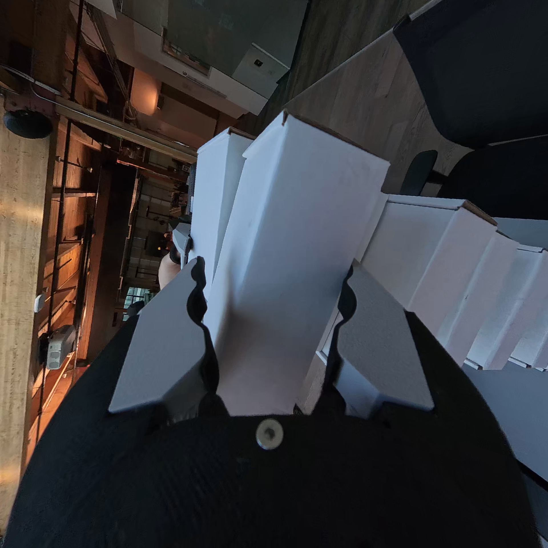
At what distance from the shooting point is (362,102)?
2.272 m

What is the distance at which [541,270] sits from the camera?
25.4 centimetres

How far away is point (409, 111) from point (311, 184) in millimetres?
2346

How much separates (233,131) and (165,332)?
0.148 meters

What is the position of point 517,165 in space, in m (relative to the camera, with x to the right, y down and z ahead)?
(0.832, -0.370, 0.785)

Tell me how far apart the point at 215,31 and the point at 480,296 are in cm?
423.0

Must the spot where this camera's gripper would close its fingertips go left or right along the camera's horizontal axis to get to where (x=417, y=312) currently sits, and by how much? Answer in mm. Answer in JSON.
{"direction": "right", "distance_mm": 102}

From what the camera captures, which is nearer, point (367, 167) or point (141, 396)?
point (141, 396)

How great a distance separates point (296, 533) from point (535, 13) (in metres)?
0.951

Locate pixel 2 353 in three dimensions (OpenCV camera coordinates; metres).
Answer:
(-3.935, 1.155, 3.328)

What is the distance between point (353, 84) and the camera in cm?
243.7

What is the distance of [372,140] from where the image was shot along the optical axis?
2081 mm

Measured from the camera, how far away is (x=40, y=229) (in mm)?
3105

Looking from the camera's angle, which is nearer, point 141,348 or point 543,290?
point 141,348

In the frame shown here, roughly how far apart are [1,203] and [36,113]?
1.200m

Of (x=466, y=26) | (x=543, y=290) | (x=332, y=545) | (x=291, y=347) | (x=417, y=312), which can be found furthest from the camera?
(x=466, y=26)

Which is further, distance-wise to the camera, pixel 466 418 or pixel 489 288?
pixel 489 288

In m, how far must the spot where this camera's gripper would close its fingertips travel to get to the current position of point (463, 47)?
0.913

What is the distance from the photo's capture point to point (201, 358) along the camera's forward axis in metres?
0.071

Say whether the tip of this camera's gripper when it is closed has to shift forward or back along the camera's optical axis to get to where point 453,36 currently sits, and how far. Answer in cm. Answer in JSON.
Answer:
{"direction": "forward", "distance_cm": 45.7}

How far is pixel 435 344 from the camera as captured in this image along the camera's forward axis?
75 mm

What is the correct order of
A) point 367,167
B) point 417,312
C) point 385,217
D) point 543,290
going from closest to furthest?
point 367,167 → point 417,312 → point 385,217 → point 543,290

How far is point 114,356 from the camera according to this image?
0.072 metres

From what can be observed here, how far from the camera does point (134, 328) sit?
0.268ft

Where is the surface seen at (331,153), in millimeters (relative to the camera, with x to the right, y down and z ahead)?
(24, -50, 96)

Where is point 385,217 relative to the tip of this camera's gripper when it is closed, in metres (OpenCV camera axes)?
(0.090, -0.031, 0.029)

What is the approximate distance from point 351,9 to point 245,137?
4.018 metres
